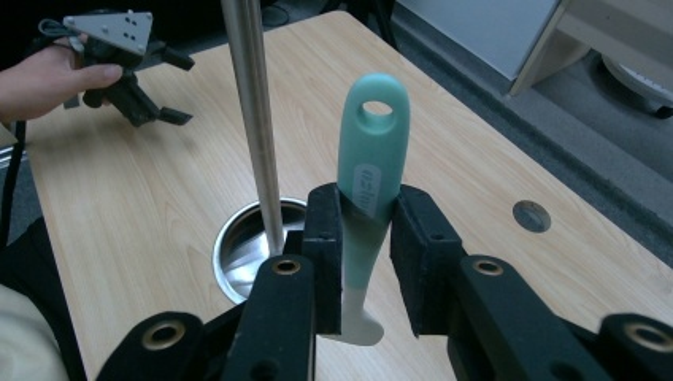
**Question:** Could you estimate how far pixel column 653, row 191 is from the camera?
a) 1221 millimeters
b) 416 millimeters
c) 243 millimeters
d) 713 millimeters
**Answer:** a)

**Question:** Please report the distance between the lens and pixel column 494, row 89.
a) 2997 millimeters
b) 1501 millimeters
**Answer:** b)

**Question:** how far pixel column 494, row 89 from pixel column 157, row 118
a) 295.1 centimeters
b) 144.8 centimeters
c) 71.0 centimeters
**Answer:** b)

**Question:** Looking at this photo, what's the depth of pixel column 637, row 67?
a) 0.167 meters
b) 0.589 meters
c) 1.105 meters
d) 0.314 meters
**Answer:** c)

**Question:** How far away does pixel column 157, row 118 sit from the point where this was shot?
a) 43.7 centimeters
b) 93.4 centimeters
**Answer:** a)

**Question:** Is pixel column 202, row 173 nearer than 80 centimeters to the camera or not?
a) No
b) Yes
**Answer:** b)

